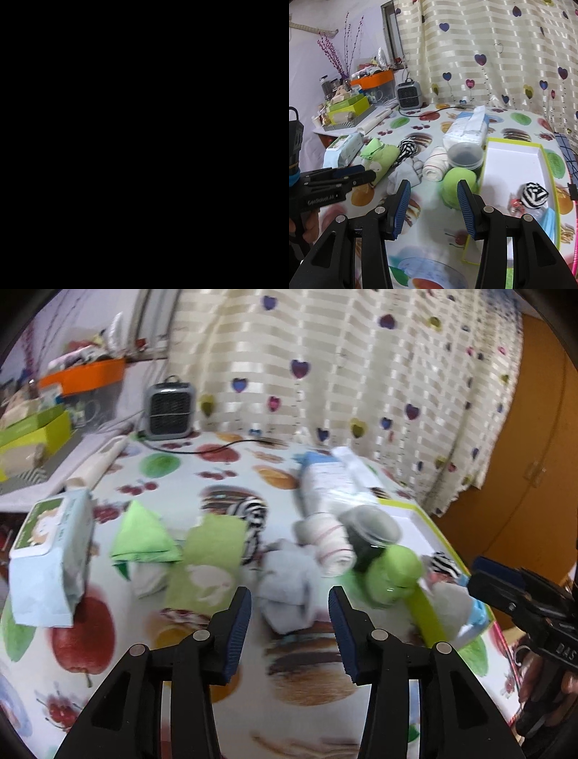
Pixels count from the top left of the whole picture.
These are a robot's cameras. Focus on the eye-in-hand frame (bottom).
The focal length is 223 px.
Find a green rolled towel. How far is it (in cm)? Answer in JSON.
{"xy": [207, 564], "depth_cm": 17.8}
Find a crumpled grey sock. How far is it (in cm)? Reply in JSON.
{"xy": [289, 597], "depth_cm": 17.9}
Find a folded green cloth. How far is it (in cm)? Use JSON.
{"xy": [143, 538], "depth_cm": 18.6}
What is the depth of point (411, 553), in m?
0.225
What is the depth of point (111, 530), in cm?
21.2
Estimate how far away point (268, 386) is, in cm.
53.9
